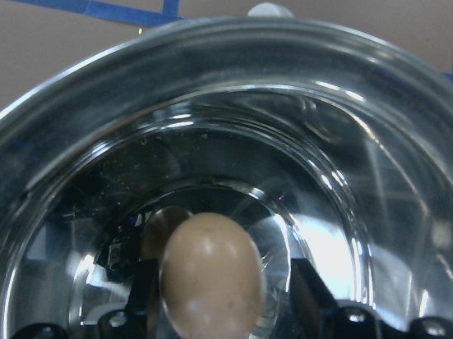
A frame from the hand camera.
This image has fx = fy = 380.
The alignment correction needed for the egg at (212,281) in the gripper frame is 0.4 centimetres left and 0.1 centimetres down.
